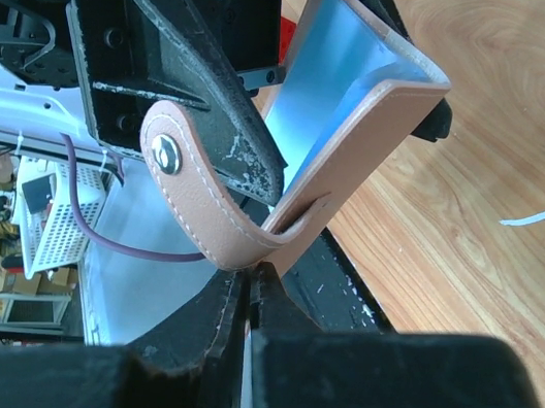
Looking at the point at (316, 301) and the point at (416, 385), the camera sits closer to the point at (416, 385).
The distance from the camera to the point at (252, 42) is 212 mm.
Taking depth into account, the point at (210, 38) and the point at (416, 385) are 121 mm apart.
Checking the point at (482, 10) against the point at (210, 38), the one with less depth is the point at (210, 38).
